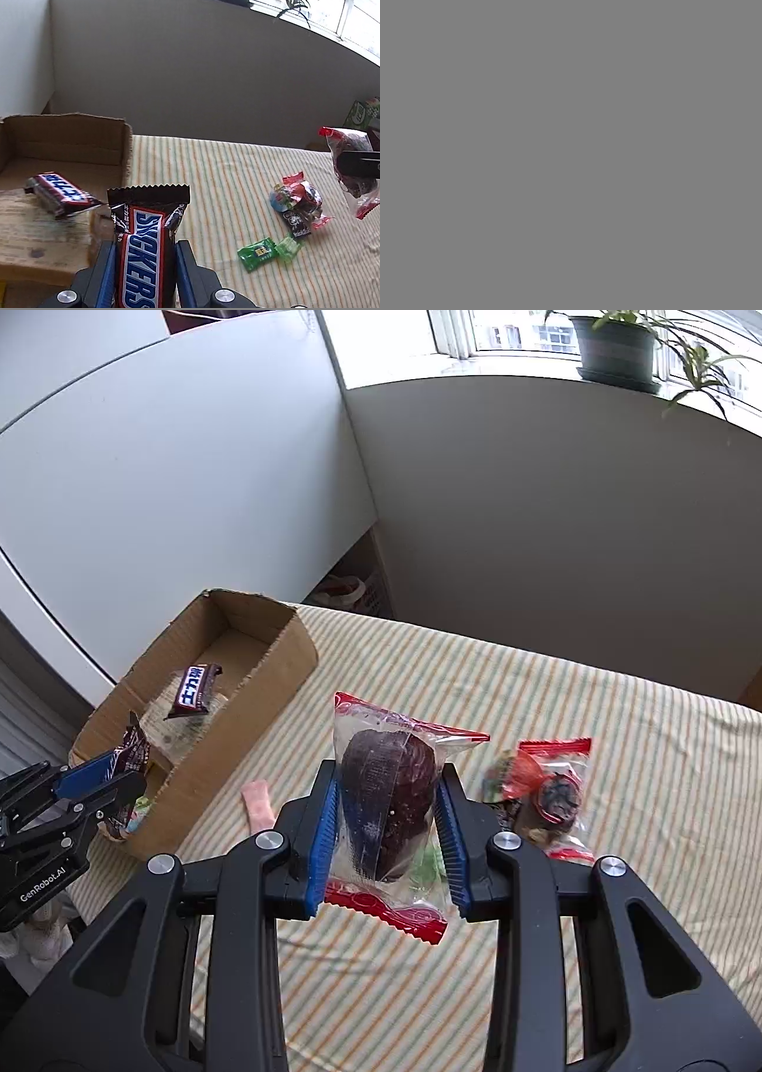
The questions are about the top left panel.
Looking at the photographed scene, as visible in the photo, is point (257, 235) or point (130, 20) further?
point (130, 20)

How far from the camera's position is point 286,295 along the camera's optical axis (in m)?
0.214

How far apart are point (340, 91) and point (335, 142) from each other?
2.834 feet

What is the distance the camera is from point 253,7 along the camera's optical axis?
2.170 ft

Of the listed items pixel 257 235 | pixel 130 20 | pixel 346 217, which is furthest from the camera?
pixel 130 20

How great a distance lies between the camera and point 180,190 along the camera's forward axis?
13.8 cm

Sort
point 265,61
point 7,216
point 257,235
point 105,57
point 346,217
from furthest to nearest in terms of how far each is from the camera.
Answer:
point 265,61 > point 105,57 > point 346,217 > point 257,235 > point 7,216

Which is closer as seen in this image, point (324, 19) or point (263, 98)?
point (263, 98)

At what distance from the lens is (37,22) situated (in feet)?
1.540

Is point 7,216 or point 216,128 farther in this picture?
point 216,128

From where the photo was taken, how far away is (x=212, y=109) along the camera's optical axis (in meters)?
0.823

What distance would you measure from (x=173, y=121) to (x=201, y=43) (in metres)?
0.271

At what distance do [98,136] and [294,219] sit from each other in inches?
9.94

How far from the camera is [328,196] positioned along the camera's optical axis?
0.350 m

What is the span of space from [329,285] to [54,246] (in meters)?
0.283

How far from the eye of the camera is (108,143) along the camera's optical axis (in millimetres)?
282

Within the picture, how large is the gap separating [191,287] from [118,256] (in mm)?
38

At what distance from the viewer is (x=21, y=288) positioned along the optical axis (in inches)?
6.07

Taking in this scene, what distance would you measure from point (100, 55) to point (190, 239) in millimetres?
599

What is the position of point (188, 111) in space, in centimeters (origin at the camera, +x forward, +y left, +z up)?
(81.5, 0.3, 13.5)

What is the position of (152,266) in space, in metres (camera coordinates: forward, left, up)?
(0.099, 0.015, -0.047)

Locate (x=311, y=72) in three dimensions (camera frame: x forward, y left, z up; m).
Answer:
(0.788, -0.428, 0.288)

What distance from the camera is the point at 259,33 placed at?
2.254ft
